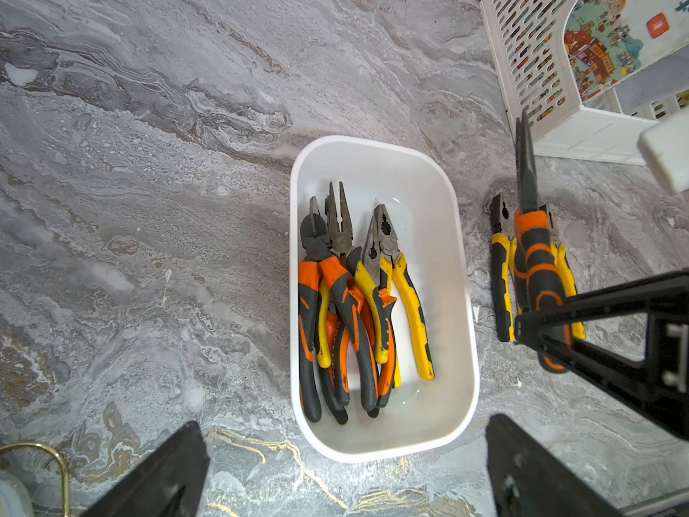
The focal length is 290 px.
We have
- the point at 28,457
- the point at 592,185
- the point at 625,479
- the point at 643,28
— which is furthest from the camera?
the point at 592,185

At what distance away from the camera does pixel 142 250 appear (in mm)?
246

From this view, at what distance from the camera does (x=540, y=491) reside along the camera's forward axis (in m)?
0.067

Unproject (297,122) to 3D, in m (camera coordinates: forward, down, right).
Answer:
(0.320, -0.139, -0.051)

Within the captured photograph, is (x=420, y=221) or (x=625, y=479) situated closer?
(x=420, y=221)

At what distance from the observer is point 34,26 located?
0.259 m

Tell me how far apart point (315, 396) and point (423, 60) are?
0.420 m

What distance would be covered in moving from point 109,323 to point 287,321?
13.9 cm

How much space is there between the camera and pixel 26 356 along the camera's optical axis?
8.17 inches

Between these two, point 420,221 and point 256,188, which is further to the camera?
point 420,221

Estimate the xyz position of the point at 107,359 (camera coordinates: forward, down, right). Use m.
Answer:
(0.222, 0.073, -0.182)

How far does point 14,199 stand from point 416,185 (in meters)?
0.343

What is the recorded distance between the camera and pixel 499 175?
1.317 ft

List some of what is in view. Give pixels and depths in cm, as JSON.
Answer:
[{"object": "storage box", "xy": [380, 147], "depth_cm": 26.9}]

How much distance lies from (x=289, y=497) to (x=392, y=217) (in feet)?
0.880

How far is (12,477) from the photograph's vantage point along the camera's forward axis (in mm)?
170

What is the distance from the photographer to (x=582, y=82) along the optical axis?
0.380 m

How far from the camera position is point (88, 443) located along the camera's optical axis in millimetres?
207
